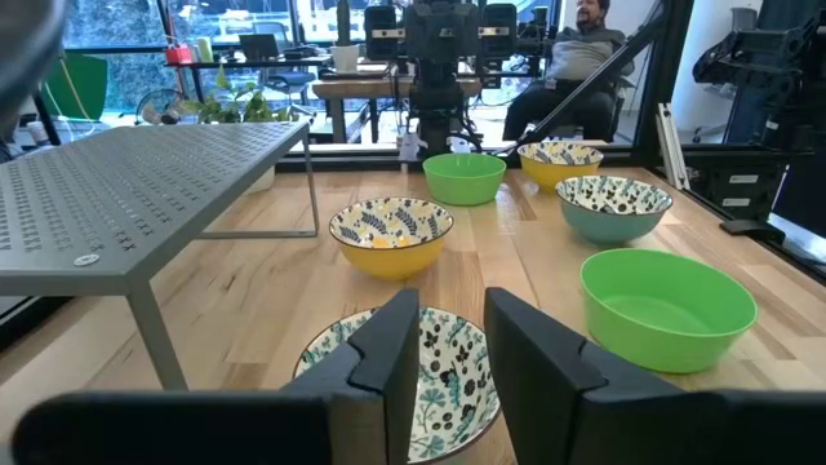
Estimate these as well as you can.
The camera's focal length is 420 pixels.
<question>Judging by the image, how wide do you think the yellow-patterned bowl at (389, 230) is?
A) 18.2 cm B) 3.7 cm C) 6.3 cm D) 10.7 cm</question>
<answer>D)</answer>
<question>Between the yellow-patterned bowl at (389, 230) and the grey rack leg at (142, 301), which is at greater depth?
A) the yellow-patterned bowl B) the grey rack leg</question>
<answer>A)</answer>
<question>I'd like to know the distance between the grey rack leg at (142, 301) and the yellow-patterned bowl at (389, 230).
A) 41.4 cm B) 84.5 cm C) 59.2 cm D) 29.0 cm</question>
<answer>D)</answer>
